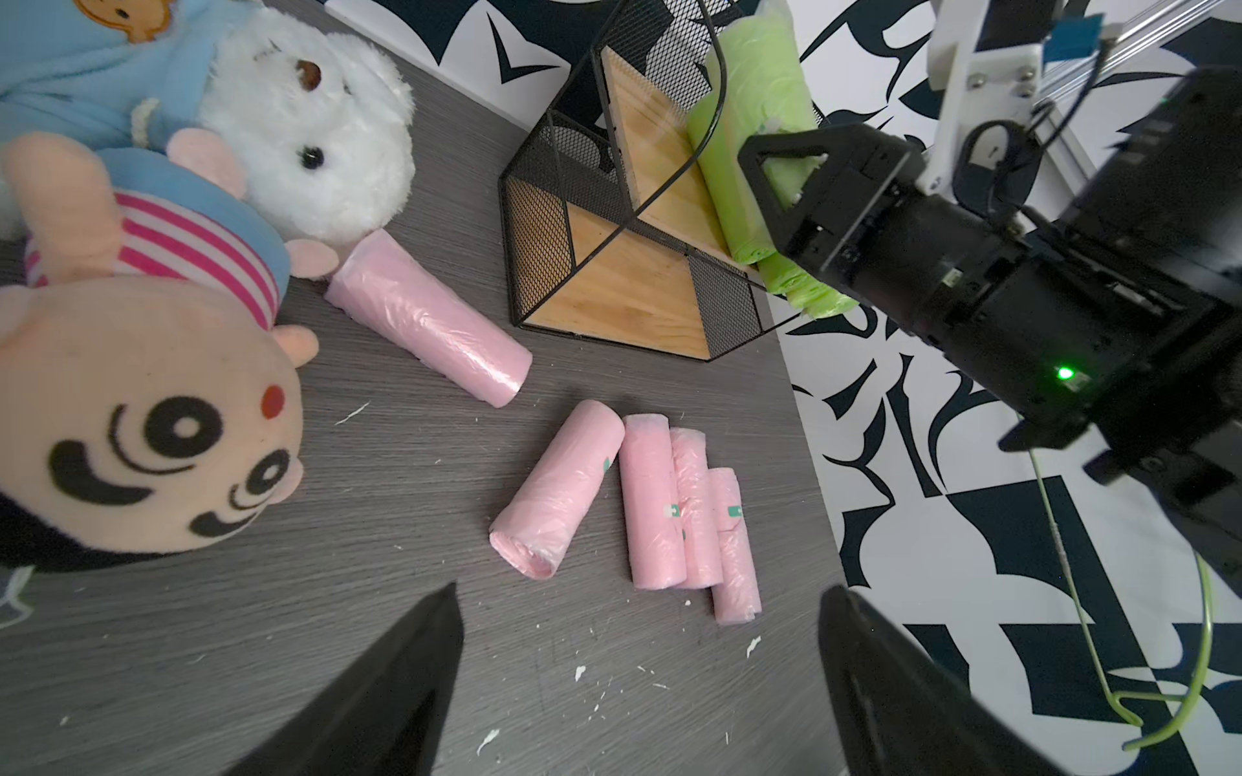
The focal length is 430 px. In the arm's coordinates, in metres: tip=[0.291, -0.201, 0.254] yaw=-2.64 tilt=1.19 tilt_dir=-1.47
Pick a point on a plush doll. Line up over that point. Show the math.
Plush doll: at (152, 397)
Going straight down, the gripper lands at: (340, 646)
Gap right in the image ≈ -0.105 m
Gap up in the image ≈ 0.067 m
Image right, in the arm's axes = (cos(yaw), sin(yaw)) = (cos(-2.64), sin(-2.64)) = (-0.877, -0.481)
Image up, in the arm's axes = (-sin(yaw), cos(yaw)) = (0.481, -0.877)
Move = gap right × image right + gap up × image up = -0.105 × (-0.877, -0.481) + 0.067 × (0.481, -0.877) = (0.124, -0.008) m
Goal = tip + move = (0.291, -0.201) + (0.124, -0.008) = (0.415, -0.209) m
Distance to move = √(0.124² + (-0.008)²) = 0.124 m
Already lined up (within 0.02 m)? 0.124 ≥ 0.02, so no
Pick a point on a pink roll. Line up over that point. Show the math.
Pink roll: at (390, 295)
Going straight down, the gripper lands at: (340, 646)
Gap right in the image ≈ -0.041 m (as if seen from straight overhead; perspective puts the point's pixel right of the landing spot)
Gap up in the image ≈ 0.183 m
Image right, in the arm's axes = (cos(yaw), sin(yaw)) = (cos(-2.64), sin(-2.64)) = (-0.877, -0.481)
Image up, in the arm's axes = (-sin(yaw), cos(yaw)) = (0.481, -0.877)
Move = gap right × image right + gap up × image up = -0.041 × (-0.877, -0.481) + 0.183 × (0.481, -0.877) = (0.124, -0.141) m
Goal = tip + move = (0.291, -0.201) + (0.124, -0.141) = (0.415, -0.342) m
Distance to move = √(0.124² + (-0.141)²) = 0.188 m
Already lined up (within 0.02 m)? 0.188 ≥ 0.02, so no
